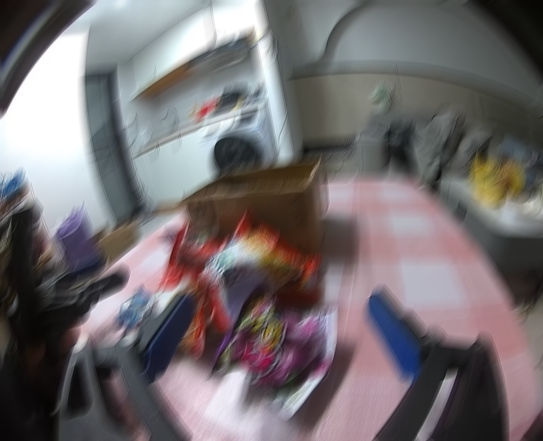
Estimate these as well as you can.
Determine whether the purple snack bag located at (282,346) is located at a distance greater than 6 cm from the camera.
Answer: Yes
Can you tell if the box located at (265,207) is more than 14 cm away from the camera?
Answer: Yes
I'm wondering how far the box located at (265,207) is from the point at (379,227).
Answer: 23.2 cm
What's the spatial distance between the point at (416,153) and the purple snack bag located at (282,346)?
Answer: 168.0 cm
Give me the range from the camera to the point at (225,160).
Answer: 207.3 cm
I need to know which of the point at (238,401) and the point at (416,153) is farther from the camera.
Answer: The point at (416,153)
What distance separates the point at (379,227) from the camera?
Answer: 37.8 cm
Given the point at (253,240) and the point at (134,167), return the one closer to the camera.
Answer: The point at (253,240)
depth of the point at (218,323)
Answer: 21.1 cm
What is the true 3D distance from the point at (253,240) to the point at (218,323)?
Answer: 10.3 cm
